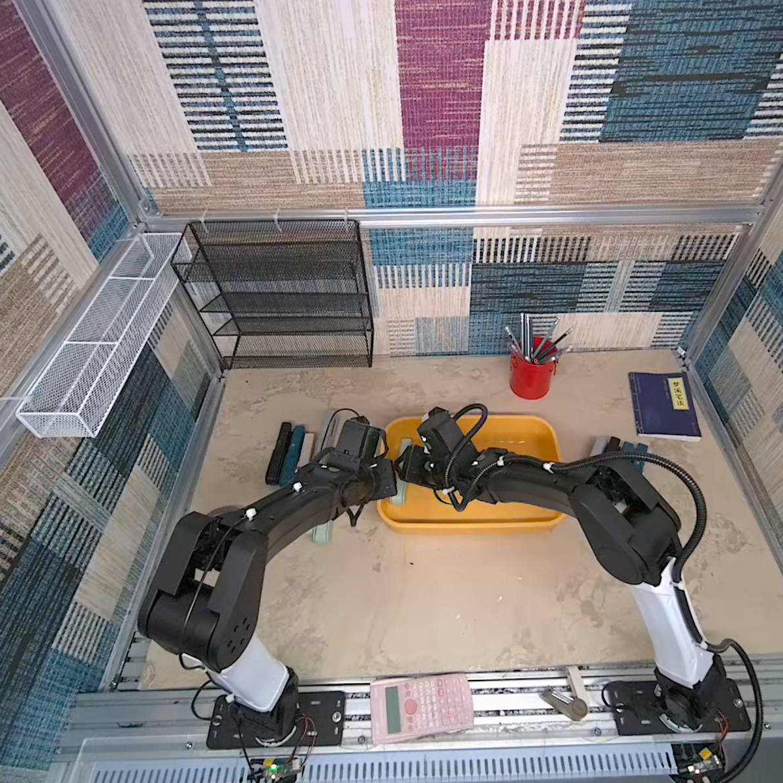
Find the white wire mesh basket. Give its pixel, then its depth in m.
(68, 398), 0.711 m
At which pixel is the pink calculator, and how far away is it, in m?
(411, 705), 0.751 m
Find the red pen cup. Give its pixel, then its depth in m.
(529, 380), 1.115 m
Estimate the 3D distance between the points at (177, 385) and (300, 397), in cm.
26.4
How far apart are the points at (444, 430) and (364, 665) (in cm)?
40.3
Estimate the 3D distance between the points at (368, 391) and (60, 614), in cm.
68.8
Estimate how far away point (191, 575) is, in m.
0.510
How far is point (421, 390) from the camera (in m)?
1.168
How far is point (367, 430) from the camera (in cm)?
75.2
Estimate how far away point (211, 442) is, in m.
1.097
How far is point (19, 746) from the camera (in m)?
0.668
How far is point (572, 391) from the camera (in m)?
1.172
